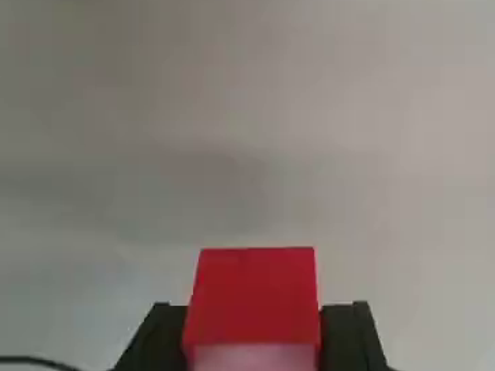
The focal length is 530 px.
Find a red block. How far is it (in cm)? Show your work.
Location: (253, 326)
Edges: (184, 333), (318, 333)
Apparent size = 318 − 184 = 134 px
True size ≈ 3.1 cm
Distance = focal length × true size / apparent size = 530 × 3.1 / 134 = 12.3 cm
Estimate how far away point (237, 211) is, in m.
0.23
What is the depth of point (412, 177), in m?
0.24
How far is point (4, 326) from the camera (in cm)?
24.9
